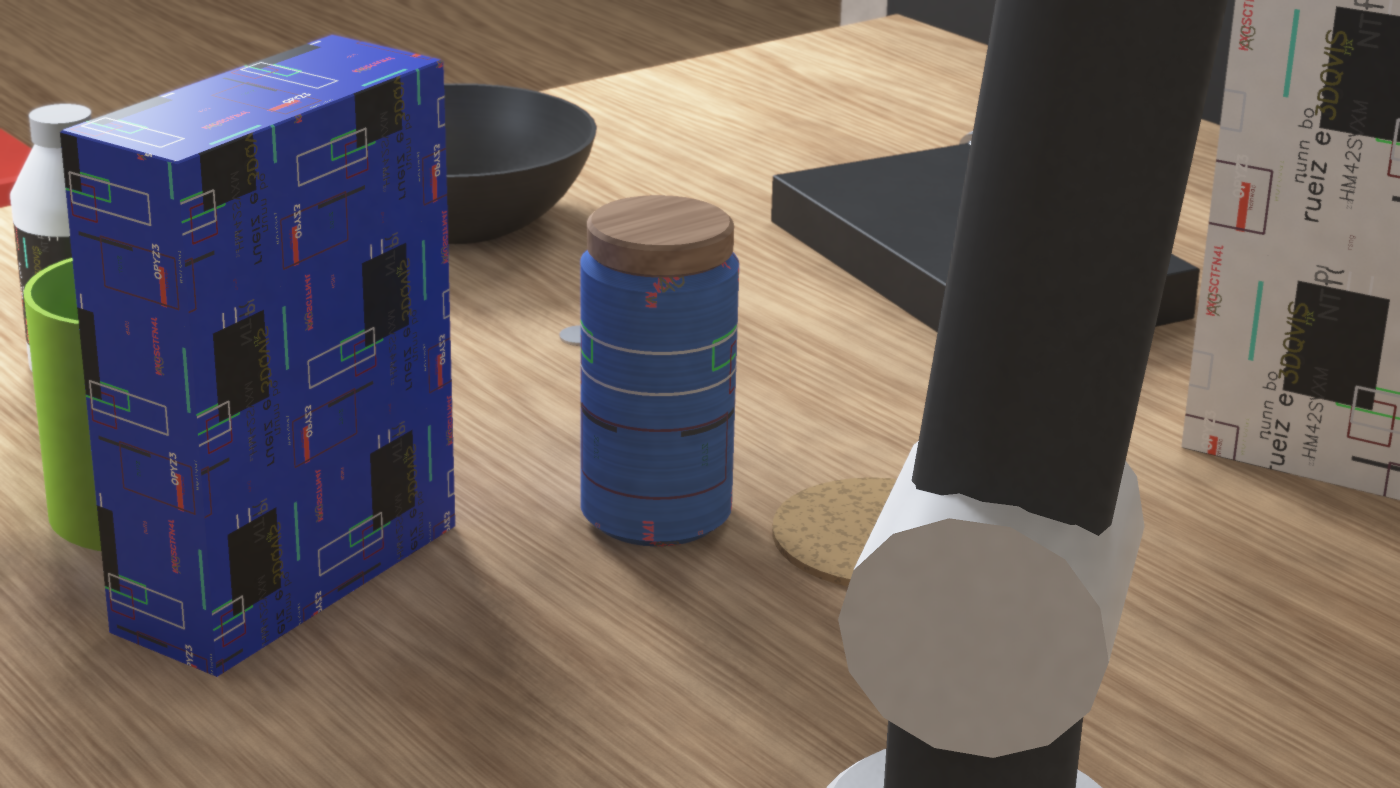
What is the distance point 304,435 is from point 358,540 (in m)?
0.070

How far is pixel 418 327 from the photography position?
102.2 centimetres

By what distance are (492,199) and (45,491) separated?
14.18 inches

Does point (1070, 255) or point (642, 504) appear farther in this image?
point (642, 504)

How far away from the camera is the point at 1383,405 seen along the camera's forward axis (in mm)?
1114

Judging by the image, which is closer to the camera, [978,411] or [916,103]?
[978,411]

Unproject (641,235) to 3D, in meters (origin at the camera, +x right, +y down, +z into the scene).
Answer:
(-0.025, -0.068, 1.018)

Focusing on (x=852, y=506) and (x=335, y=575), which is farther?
(x=852, y=506)

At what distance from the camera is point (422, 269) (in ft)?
3.326

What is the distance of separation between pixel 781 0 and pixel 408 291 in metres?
3.610

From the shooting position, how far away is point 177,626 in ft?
3.172

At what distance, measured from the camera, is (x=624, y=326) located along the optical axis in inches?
40.28

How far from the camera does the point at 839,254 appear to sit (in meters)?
1.375

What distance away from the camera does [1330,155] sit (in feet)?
3.550

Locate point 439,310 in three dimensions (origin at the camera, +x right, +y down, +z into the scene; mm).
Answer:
(-114, -36, 1032)

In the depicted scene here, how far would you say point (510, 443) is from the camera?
1164 mm

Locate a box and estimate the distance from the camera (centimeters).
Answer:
(264, 341), 93.7 centimeters

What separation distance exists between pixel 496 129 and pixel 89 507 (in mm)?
505
